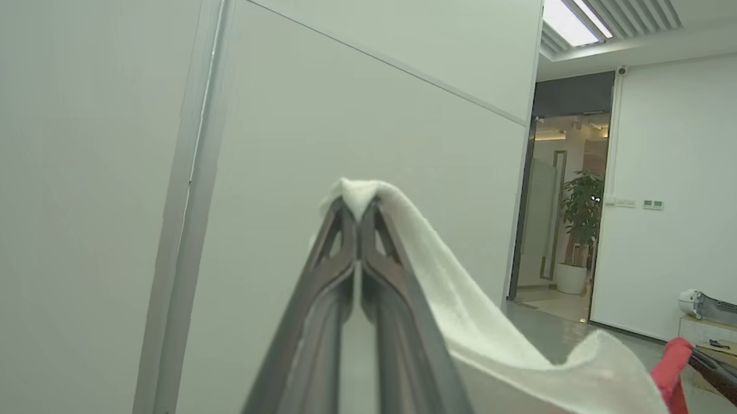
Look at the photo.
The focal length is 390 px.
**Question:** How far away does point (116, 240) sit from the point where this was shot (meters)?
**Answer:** 0.563 meters

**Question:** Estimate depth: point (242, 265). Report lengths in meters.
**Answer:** 0.713 meters

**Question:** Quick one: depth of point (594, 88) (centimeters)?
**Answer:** 382.8 centimeters

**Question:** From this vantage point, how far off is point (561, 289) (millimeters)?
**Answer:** 4154 millimeters

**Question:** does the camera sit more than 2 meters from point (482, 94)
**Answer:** No

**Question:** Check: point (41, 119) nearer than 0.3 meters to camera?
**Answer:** No

